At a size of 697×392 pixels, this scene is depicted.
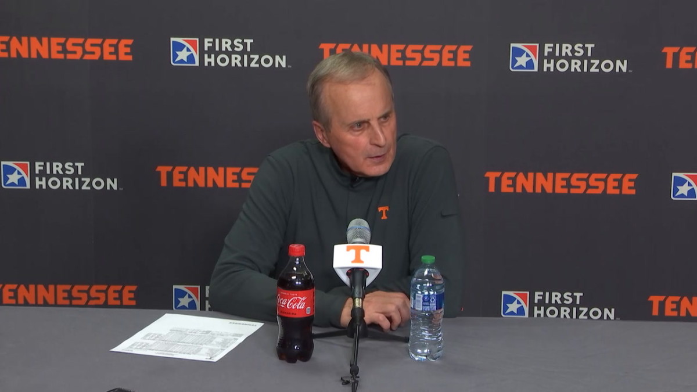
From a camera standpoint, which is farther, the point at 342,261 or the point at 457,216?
the point at 457,216

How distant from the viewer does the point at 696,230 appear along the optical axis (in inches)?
108

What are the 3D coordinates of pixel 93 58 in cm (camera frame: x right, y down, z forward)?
(-102, -55, 275)

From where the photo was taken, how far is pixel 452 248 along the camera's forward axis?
1.83 meters

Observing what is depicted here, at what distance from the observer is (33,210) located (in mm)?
2838

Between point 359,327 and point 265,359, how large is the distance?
209 millimetres

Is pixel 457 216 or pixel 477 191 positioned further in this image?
pixel 477 191

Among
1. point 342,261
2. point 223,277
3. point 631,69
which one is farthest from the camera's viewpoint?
point 631,69

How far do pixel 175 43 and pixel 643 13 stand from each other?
6.00 ft

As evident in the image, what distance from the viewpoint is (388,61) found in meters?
2.72

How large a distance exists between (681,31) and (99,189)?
93.9 inches

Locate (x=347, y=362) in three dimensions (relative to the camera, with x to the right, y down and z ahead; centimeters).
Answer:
(0, 33, 138)

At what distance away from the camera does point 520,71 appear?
8.88 ft

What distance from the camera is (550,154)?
2742mm

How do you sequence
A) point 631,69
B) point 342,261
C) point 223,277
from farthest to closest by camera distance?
point 631,69 → point 223,277 → point 342,261

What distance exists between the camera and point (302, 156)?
80.8 inches

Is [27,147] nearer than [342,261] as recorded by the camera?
No

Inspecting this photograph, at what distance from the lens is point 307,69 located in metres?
2.74

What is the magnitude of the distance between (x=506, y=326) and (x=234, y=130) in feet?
5.10

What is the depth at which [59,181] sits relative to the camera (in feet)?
9.23

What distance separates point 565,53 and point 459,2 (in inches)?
18.0

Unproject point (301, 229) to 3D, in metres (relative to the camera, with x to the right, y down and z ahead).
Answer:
(-0.14, 0.10, 2.01)

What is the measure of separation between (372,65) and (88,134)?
4.76ft
